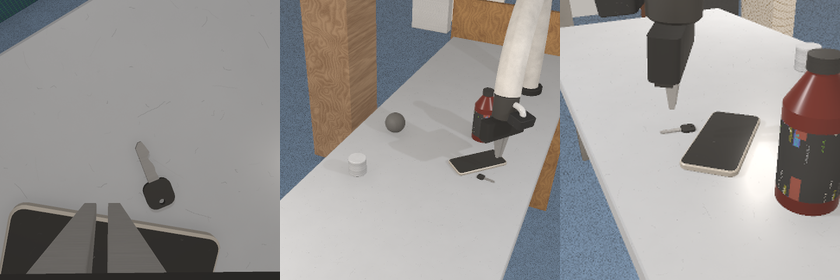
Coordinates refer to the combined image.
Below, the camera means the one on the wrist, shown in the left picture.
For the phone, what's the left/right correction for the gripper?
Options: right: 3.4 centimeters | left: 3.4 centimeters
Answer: left: 3.4 centimeters
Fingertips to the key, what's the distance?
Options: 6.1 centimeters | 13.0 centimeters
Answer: 6.1 centimeters
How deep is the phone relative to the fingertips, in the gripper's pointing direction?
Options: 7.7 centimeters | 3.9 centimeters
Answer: 3.9 centimeters
